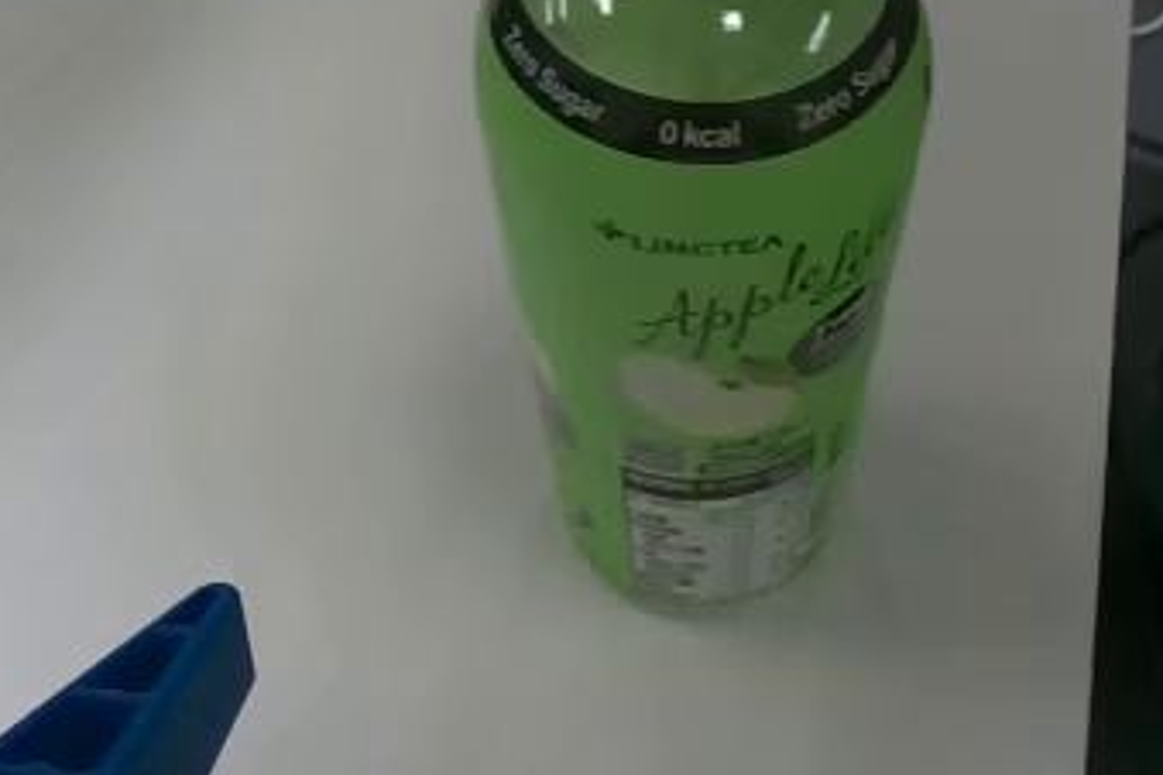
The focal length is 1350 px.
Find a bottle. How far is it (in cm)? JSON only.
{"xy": [705, 111], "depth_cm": 16.0}
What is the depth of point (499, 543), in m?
0.309
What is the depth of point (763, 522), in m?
0.256
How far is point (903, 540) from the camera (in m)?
0.314
